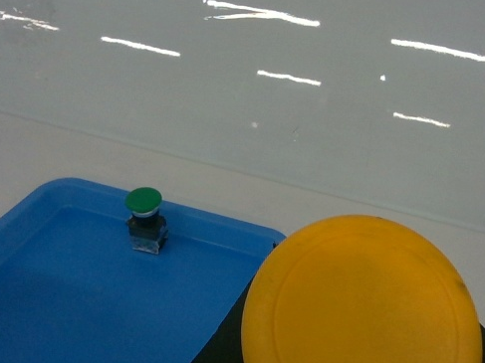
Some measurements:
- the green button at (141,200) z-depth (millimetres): 430
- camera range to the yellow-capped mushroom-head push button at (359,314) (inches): 2.6
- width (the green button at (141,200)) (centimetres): 3.8
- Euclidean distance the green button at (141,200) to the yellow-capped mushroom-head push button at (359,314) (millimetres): 406
